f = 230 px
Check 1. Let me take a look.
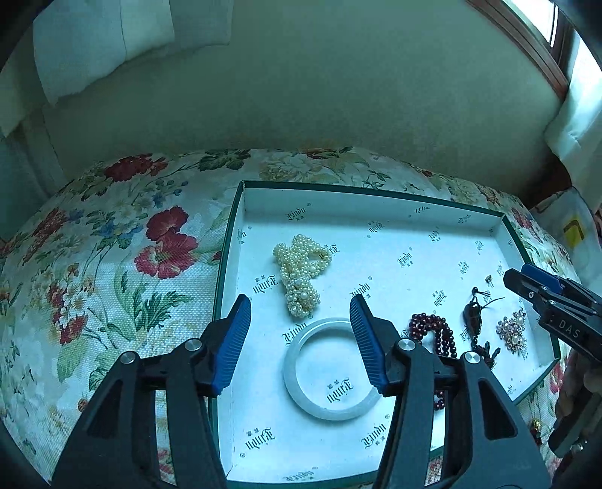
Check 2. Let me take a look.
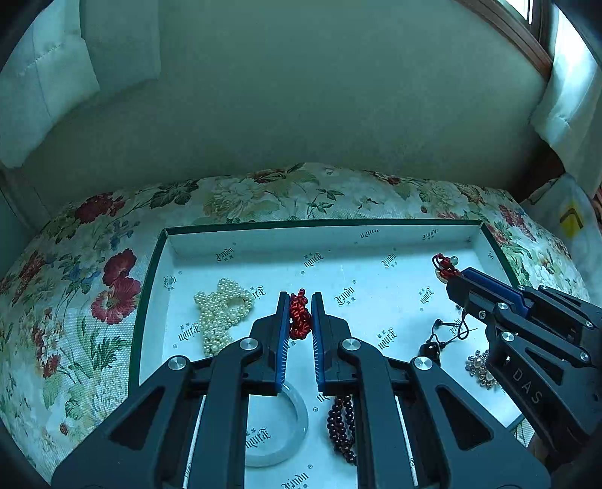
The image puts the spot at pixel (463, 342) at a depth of 15.4 cm.
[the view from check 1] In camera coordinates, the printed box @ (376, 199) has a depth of 20.4 cm.
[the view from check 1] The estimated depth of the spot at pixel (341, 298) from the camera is 16.8 cm.
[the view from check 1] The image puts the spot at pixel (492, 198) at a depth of 35.1 cm.
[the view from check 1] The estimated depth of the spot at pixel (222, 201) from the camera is 24.0 cm.
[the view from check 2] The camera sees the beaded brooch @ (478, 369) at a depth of 13.2 cm.
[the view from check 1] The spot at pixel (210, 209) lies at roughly 23.1 cm from the camera.
